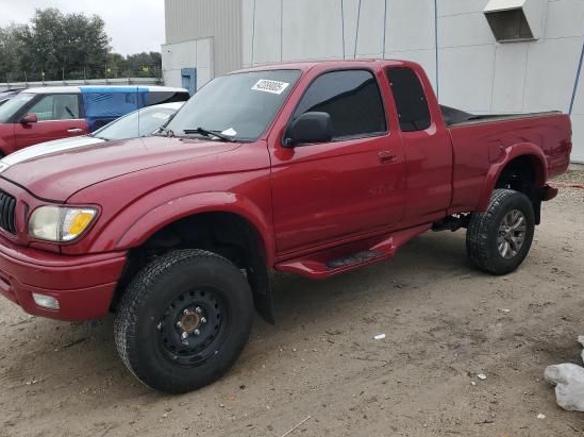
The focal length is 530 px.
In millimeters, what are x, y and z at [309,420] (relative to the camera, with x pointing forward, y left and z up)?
(2913, -92, -1098)

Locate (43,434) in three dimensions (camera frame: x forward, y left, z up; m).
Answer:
(2.82, 1.32, -1.14)

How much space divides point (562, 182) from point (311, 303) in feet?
23.3

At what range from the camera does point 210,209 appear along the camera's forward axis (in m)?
3.04

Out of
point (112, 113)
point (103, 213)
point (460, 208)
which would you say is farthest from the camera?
point (112, 113)

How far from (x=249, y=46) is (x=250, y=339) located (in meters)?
17.3

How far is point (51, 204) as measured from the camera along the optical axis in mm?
2771

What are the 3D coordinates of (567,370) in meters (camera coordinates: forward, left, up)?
(3.14, -1.61, -0.89)

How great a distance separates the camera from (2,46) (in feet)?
210

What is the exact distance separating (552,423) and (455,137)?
92.9 inches

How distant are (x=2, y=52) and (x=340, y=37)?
61619 millimetres

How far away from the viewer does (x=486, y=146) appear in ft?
15.4

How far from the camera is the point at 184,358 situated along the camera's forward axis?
3.10 meters

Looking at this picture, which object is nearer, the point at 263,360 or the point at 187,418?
the point at 187,418

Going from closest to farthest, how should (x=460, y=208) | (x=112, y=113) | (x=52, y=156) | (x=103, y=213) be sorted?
(x=103, y=213), (x=52, y=156), (x=460, y=208), (x=112, y=113)

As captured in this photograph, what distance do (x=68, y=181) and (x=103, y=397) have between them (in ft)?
4.29

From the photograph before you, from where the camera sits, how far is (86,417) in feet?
9.75

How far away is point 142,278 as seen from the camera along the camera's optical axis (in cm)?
293

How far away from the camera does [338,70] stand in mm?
3929

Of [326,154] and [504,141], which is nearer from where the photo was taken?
[326,154]

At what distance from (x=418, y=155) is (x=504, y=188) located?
65.2 inches

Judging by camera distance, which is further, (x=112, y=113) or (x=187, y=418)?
(x=112, y=113)

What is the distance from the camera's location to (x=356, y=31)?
14449 millimetres
